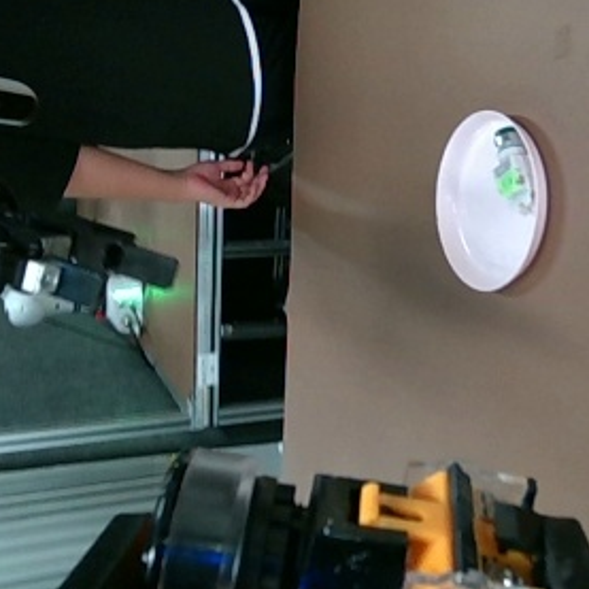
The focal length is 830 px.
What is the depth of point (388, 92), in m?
1.056
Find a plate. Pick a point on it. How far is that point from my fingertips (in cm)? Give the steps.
Where the fingertips would meet: pixel (353, 551), depth ≈ 16.4 cm
Plate: pixel (490, 237), depth ≈ 84.5 cm
Ahead = object depth - fingertip depth = 84.5 - 16.4 = 68.1 cm
Right of the fingertips ≈ 9.5 cm
Down from the fingertips ≈ -7.5 cm
Total distance = √(ahead² + right² + down²) = √(68.1² + 9.5² + (-7.5)²) = 69.2 cm
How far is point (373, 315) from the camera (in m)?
1.102
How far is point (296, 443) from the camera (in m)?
1.358
